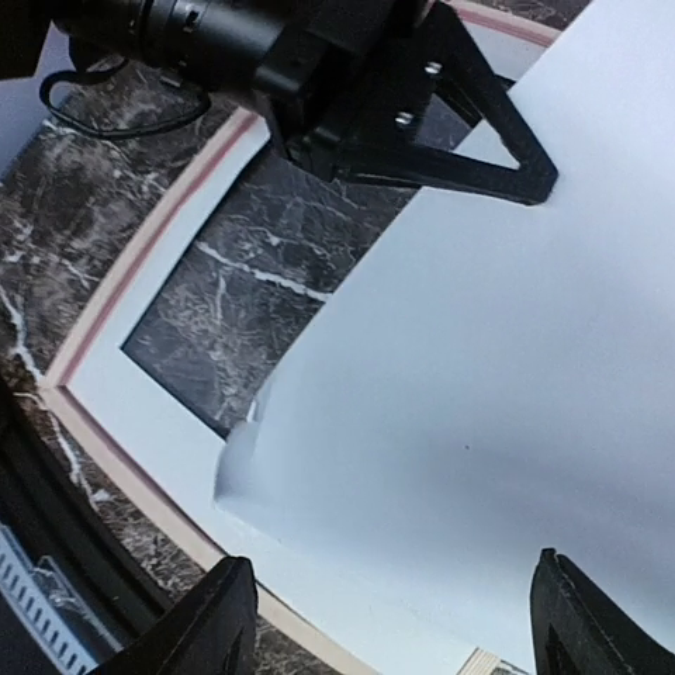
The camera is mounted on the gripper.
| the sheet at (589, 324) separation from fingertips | 11.7 centimeters. |
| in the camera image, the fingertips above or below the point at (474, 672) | Above. |
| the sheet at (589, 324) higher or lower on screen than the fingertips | Higher. |
